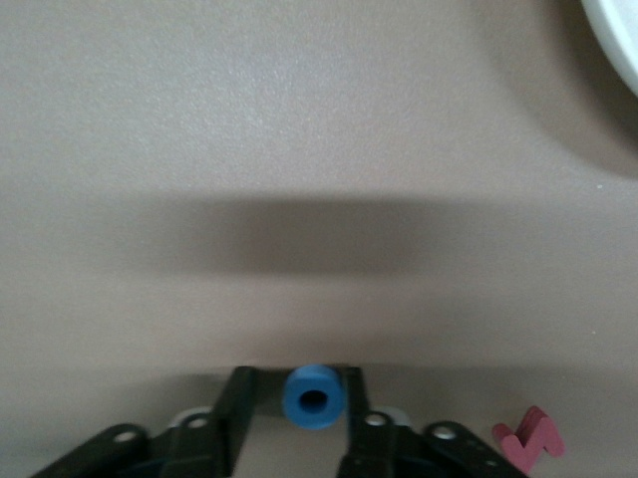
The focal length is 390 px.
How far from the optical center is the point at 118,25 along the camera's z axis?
0.128 m

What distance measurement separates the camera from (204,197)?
0.141 metres

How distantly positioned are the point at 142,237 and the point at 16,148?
51 mm

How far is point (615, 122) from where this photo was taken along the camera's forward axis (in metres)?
0.147

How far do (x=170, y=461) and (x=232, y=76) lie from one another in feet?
0.388

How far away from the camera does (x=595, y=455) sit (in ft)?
0.574

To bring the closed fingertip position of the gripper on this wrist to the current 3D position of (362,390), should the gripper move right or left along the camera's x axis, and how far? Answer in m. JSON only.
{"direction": "right", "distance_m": 0.025}

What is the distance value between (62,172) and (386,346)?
0.138 m

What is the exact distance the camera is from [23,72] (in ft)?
0.423

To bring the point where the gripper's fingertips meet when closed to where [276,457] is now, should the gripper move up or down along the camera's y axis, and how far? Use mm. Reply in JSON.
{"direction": "down", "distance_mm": 29}

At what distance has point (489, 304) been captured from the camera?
0.516 feet

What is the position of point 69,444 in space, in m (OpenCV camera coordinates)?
(-0.103, 0.082, 0.155)

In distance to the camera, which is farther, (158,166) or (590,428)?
(590,428)

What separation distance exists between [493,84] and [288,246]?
0.317ft

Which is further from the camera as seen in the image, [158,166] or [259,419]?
[259,419]

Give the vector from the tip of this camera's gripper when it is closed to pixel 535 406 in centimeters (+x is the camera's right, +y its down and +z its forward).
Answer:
(10.4, 1.0, 0.4)

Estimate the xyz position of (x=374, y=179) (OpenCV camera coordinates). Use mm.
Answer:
(19, -24, 144)

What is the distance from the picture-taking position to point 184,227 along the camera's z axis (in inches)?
5.61

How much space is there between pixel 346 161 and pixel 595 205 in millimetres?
102

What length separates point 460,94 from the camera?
0.141 metres

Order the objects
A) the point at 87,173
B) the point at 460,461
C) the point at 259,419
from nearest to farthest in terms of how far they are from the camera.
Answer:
the point at 460,461
the point at 87,173
the point at 259,419

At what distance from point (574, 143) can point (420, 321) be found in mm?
91

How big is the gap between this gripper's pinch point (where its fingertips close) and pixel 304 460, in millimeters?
31

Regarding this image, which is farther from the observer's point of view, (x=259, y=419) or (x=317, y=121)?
(x=259, y=419)

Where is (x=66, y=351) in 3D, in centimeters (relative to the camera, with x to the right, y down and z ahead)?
(-9.9, 4.2, 14.8)

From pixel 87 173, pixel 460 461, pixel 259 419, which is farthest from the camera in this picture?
pixel 259 419

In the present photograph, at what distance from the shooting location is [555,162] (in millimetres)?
148
